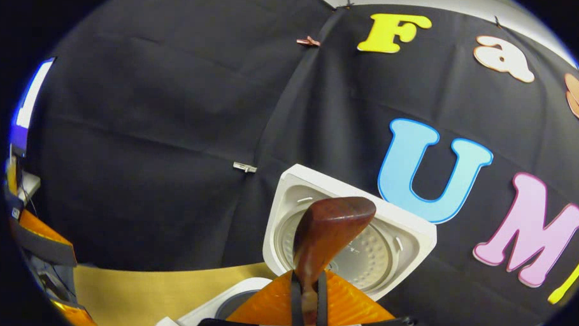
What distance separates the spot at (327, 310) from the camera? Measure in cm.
7.2 centimeters

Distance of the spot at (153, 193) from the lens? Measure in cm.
81.7 centimeters

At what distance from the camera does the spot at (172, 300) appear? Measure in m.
0.326 meters

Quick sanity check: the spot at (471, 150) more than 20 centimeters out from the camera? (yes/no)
yes

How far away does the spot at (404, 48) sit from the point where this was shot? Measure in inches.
21.4 inches

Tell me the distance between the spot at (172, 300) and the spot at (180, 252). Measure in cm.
72.3 centimeters

